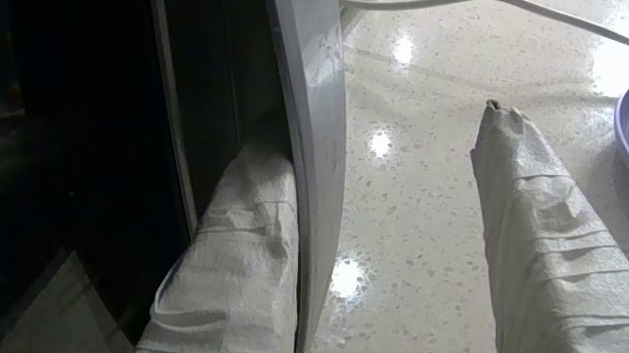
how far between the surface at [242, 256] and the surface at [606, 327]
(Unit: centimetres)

roughly 5.1 centimetres

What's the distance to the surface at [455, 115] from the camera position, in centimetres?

roughly 41.4 centimetres

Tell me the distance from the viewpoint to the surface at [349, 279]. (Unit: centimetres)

roughly 31.0 centimetres

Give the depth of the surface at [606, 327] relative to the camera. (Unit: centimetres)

roughly 7.7 centimetres

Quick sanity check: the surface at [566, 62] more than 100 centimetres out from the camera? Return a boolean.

false

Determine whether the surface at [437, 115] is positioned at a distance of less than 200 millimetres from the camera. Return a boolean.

false

